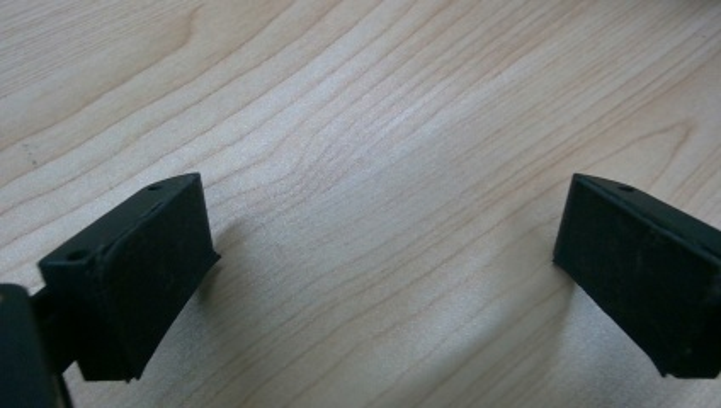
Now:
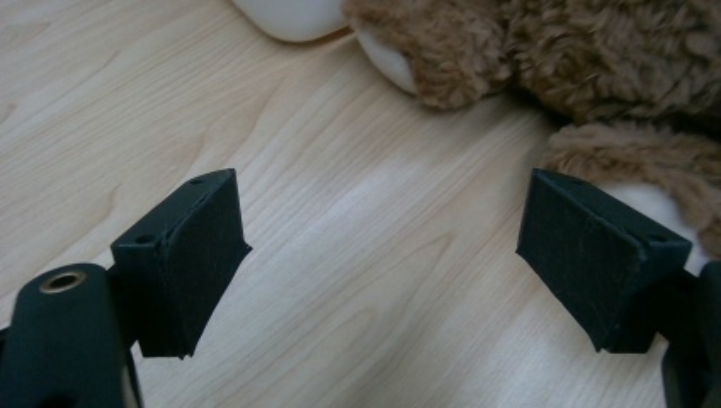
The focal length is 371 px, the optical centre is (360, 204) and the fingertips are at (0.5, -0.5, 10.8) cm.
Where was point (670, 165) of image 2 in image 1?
out of view
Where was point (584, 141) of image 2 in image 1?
out of view
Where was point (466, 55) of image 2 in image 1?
out of view
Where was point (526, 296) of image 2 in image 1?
out of view
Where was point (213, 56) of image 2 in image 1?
out of view
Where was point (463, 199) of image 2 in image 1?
[703, 79]
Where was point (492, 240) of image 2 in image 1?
out of view
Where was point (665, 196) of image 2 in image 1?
out of view
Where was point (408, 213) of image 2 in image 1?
[622, 88]
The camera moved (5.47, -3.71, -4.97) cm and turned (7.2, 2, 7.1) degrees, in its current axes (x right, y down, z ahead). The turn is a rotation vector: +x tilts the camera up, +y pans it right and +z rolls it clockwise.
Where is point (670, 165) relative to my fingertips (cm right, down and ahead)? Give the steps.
Same point in image 1: out of view, so can't triangulate
Depth by eye ≈ 12.0 cm
Right of the camera ≈ 10.2 cm
Down from the camera ≈ -1.3 cm
Offset = (right, down, depth) - fingertips = (10.2, -1.3, 12.0) - (0.5, -0.5, 10.8) = (9.7, -0.8, 1.2) cm
Between the fingers? no
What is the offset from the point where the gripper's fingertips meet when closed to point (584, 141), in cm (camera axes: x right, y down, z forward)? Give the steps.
Same point in image 1: out of view, so can't triangulate
Depth by eye ≈ 14.2 cm
Right of the camera = (x - centre x) × depth / focal length = (584 - 360) × 14.2 / 371 = 8.6 cm
Down from the camera = (y - centre y) × depth / focal length = (141 - 204) × 14.2 / 371 = -2.4 cm
Offset = (right, down, depth) - fingertips = (8.6, -2.4, 14.2) - (0.5, -0.5, 10.8) = (8.1, -1.9, 3.4) cm
Between the fingers? no
